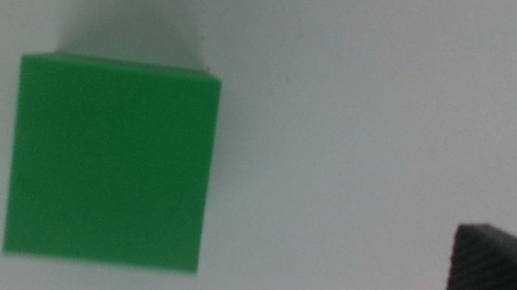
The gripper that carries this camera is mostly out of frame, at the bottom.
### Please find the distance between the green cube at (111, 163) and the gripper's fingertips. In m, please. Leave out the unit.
0.047

